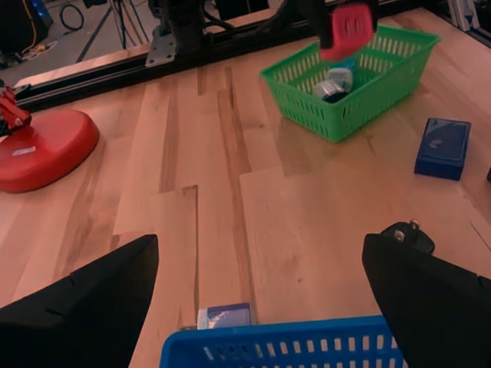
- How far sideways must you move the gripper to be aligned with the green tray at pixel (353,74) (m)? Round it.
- Best guess: 0.14 metres to the right.
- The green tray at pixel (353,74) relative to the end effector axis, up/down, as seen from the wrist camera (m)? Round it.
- I'd say 0.05 metres up.
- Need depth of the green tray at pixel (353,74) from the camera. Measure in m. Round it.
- 0.41 metres, roughly.
